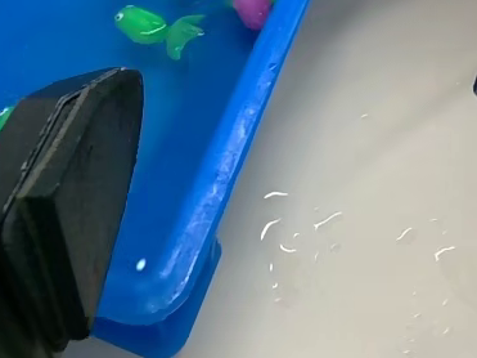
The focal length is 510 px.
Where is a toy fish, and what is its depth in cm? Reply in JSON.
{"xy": [147, 27], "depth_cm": 22.1}
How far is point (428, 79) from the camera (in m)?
0.267
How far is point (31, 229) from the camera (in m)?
0.058
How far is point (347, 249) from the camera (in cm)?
20.8
